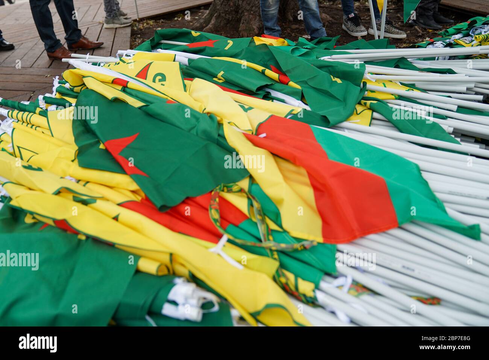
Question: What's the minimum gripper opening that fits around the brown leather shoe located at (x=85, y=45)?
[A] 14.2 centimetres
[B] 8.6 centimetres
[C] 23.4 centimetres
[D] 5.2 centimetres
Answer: B

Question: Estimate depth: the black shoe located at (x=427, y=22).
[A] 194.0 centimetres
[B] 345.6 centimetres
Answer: B

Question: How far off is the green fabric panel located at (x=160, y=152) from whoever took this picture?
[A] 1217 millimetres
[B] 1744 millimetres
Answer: B

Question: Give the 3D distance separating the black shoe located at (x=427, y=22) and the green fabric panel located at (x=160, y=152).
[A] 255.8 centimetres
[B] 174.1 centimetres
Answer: A

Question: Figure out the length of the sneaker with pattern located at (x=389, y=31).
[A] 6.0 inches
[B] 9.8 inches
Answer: B

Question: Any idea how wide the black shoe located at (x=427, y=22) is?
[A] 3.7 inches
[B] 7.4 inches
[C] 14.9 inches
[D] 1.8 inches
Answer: A

